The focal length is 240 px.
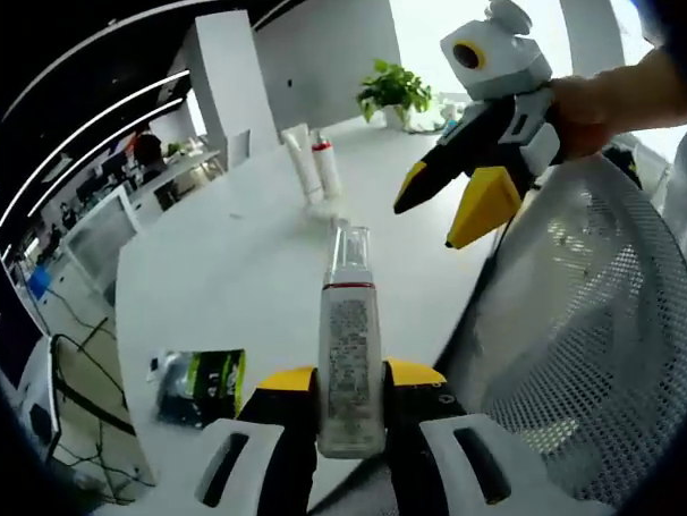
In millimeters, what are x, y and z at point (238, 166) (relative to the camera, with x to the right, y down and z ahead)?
(-539, -464, 1085)

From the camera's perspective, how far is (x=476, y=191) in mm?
109

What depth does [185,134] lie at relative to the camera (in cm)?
429.4

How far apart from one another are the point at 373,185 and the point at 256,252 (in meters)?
0.313

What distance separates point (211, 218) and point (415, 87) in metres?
1.035

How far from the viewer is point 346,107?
2.587m

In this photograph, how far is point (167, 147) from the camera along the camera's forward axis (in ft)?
12.704

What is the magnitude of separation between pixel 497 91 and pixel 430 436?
0.666 ft

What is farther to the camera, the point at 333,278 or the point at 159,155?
the point at 159,155

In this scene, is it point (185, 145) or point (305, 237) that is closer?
point (305, 237)

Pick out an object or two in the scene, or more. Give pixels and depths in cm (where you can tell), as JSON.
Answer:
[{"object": "clear bottle", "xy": [350, 356]}, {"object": "green packet", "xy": [201, 379], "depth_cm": 24.8}, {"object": "potted plant", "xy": [399, 90], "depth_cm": 89.5}]

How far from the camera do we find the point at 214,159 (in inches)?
88.41

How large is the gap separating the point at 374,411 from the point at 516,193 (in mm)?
130

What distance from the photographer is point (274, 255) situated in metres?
0.421

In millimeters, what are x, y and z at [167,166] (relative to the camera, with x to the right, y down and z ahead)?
(-2744, -1394, 2788)

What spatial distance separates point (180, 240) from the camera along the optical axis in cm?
57.6

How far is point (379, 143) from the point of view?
864mm

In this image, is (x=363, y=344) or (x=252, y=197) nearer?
(x=363, y=344)
